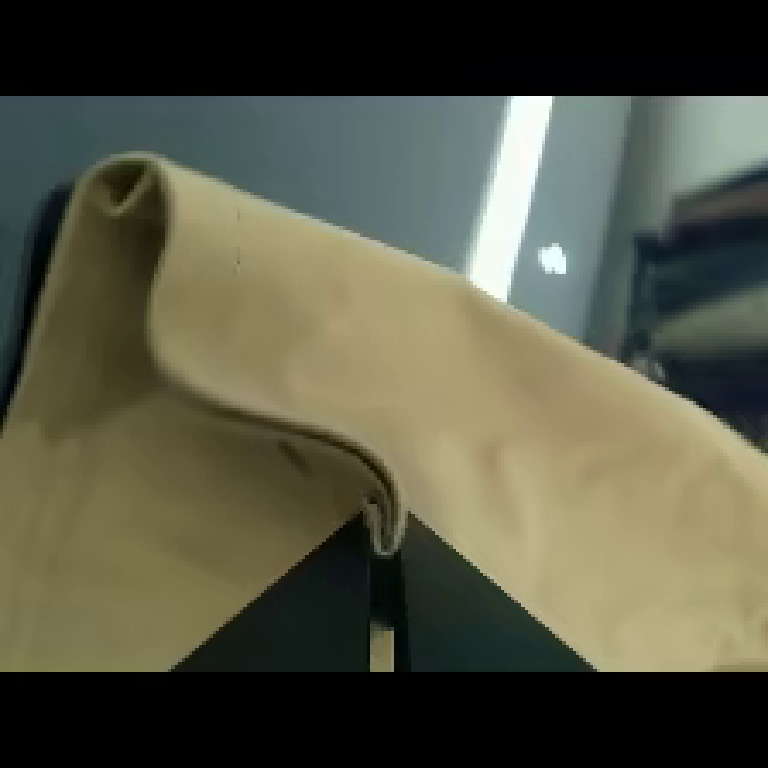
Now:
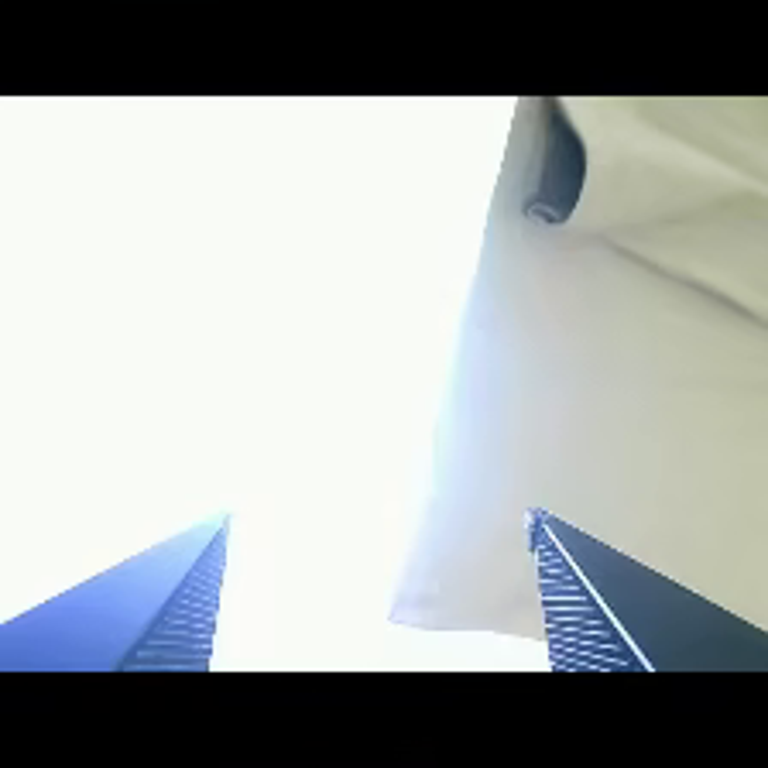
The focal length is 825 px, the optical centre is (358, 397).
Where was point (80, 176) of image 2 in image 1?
out of view
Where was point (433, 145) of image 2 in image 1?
out of view
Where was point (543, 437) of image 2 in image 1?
out of view
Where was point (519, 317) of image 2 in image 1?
out of view
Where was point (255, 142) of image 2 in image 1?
out of view
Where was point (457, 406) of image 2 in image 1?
out of view
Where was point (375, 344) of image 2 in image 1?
out of view
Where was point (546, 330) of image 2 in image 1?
out of view
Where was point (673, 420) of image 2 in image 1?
out of view
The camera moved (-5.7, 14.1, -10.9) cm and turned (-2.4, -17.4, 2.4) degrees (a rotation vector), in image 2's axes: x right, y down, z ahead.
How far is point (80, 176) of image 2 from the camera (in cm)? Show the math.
Same point in image 1: out of view, so can't triangulate
Depth by eye ≈ 28.7 cm
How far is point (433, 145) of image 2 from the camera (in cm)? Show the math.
Same point in image 1: out of view, so can't triangulate
Depth by eye ≈ 34.0 cm
